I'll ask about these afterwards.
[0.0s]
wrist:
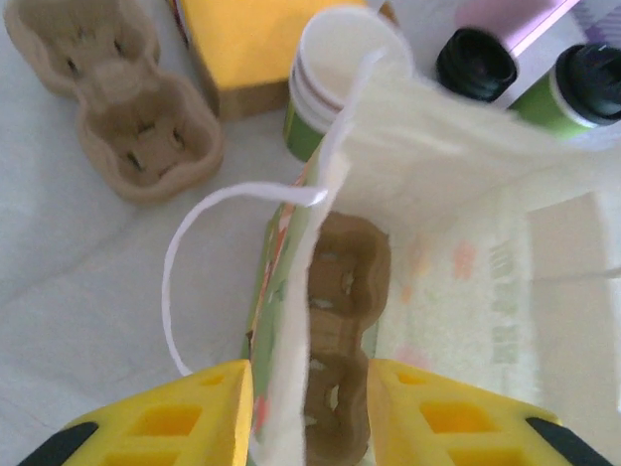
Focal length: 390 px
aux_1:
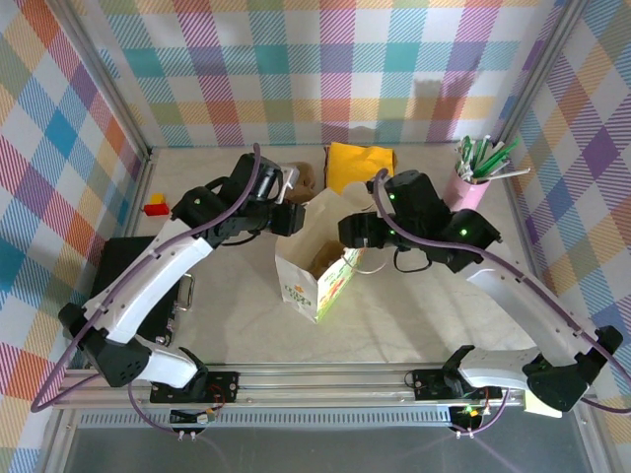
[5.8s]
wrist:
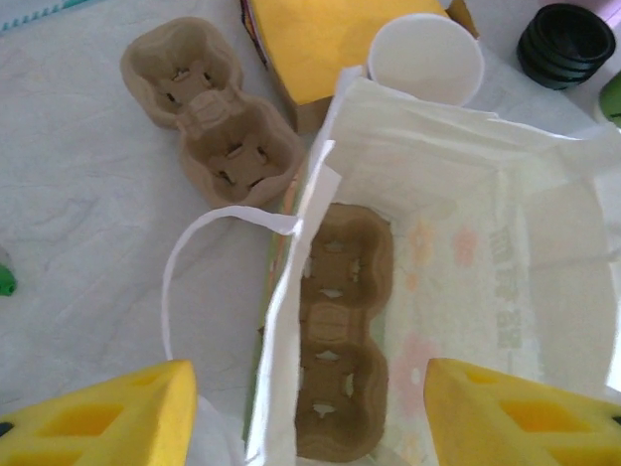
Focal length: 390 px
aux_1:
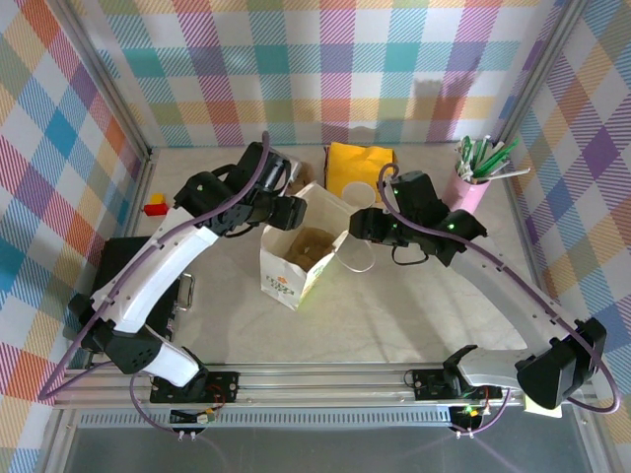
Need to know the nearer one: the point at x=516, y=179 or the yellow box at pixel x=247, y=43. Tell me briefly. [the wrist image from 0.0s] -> The point at x=516, y=179 is nearer.
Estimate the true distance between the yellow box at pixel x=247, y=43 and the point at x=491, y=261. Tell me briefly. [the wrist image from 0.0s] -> Somewhere around 312 millimeters.
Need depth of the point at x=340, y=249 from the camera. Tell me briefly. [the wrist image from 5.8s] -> Looks like 394 millimeters.
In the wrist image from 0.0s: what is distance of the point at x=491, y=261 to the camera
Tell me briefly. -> Close to 233 millimeters.
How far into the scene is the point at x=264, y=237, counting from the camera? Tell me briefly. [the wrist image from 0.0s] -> The point at x=264, y=237 sits about 384 millimeters away.
